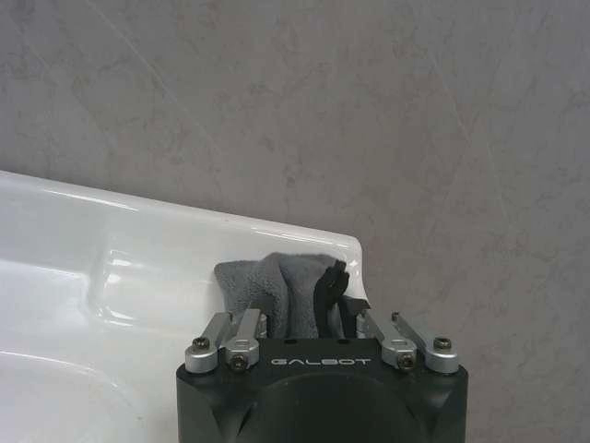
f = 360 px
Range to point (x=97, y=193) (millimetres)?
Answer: Approximately 293 mm.
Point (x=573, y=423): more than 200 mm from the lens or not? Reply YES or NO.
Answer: YES.
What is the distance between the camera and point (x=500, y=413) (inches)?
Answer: Approximately 19.2 in.
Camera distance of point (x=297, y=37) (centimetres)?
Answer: Approximately 28.5 cm.
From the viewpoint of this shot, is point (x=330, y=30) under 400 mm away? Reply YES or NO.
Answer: YES.
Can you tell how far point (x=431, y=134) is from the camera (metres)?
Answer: Approximately 0.330 m.
